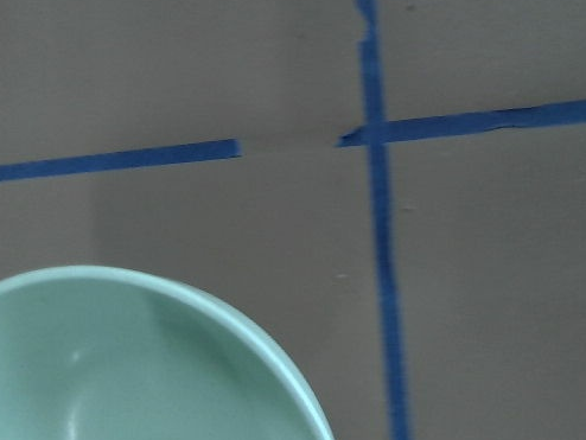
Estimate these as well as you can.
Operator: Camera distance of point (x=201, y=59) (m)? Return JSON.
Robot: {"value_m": 0.292}
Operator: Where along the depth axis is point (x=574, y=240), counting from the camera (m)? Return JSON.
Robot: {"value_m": 0.239}
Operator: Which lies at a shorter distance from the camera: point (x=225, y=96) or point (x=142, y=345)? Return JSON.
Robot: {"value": "point (x=142, y=345)"}
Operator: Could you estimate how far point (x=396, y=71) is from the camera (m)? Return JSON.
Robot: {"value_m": 0.261}
